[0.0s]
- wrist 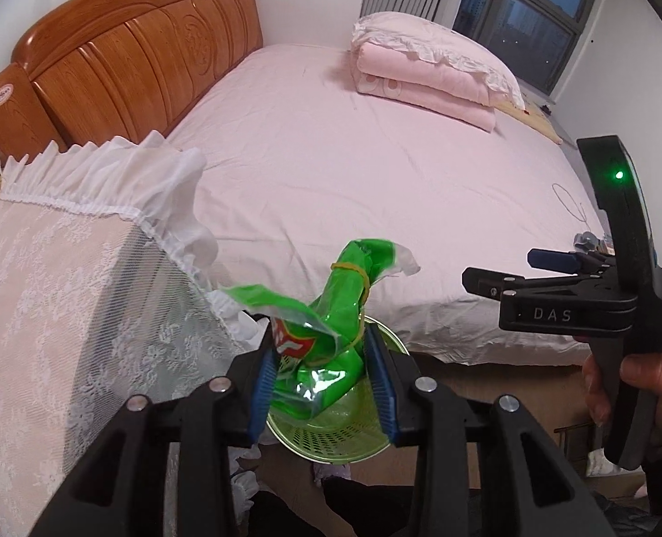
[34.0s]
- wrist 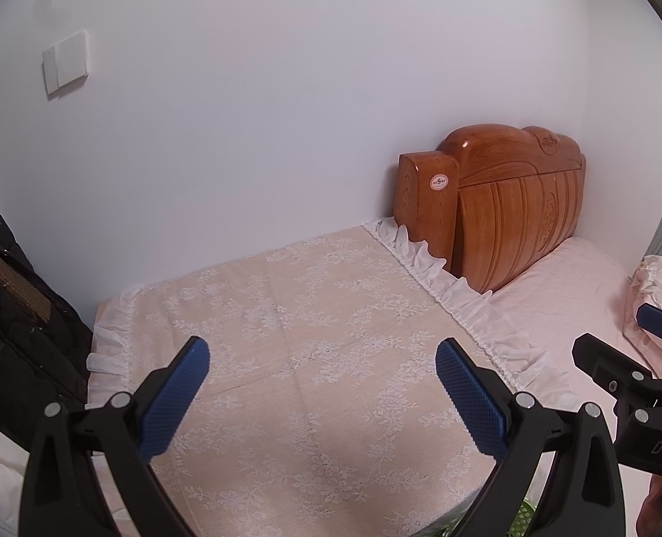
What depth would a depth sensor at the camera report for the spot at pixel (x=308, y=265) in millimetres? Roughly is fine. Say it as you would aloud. Five hundred seventy-seven millimetres
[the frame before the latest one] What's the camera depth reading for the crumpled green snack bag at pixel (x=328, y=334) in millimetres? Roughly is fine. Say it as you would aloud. Ninety-seven millimetres
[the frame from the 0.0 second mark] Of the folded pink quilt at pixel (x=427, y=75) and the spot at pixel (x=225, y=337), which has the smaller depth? The spot at pixel (x=225, y=337)
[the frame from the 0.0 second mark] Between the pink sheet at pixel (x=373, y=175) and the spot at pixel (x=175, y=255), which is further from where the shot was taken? The pink sheet at pixel (x=373, y=175)
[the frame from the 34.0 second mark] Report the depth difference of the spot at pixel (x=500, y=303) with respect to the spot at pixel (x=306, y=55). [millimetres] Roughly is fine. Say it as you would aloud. Four hundred sixty-eight millimetres
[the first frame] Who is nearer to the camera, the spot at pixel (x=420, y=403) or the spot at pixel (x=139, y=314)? The spot at pixel (x=420, y=403)
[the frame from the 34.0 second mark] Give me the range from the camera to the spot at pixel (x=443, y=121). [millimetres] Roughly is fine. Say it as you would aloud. Six hundred eleven millimetres
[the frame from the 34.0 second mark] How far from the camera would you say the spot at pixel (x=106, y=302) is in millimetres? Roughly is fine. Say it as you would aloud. Four hundred seventy-four millimetres
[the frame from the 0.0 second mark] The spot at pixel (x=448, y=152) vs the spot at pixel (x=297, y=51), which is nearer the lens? The spot at pixel (x=448, y=152)
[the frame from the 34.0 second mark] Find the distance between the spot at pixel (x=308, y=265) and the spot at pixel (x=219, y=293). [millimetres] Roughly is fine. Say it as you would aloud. One hundred ninety millimetres
